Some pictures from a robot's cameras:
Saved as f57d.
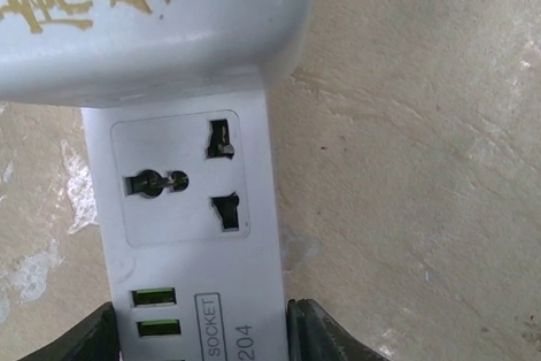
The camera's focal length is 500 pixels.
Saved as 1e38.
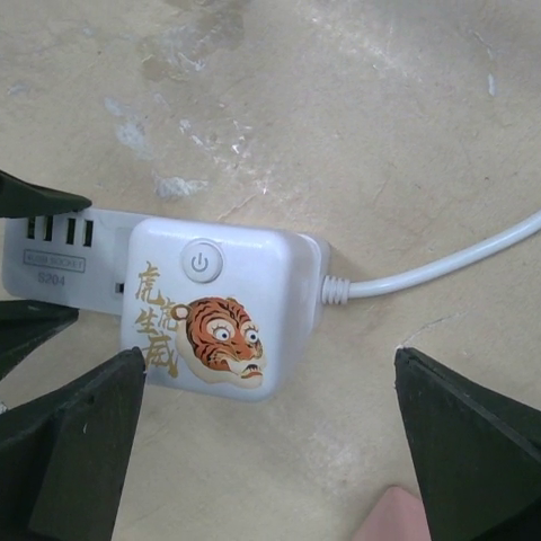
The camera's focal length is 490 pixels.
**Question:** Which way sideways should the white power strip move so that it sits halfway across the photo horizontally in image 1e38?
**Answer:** right

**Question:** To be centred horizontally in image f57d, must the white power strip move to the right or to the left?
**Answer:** right

